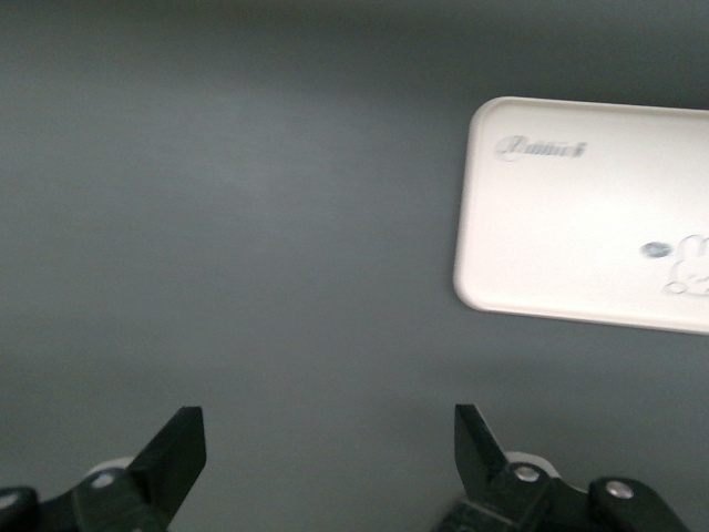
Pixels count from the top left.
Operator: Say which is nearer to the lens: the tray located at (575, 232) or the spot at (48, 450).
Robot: the tray located at (575, 232)
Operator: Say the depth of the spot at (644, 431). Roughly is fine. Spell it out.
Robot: forty-five centimetres
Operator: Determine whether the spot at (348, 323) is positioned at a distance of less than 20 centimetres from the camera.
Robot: no
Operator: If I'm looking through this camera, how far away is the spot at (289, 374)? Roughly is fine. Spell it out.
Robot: forty-eight centimetres
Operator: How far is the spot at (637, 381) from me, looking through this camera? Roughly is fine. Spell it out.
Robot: forty-five centimetres
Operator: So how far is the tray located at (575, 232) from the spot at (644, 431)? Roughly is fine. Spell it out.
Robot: twenty-two centimetres
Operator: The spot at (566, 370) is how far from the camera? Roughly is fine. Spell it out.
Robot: forty-five centimetres
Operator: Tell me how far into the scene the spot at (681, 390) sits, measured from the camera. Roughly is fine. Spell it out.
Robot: forty-four centimetres
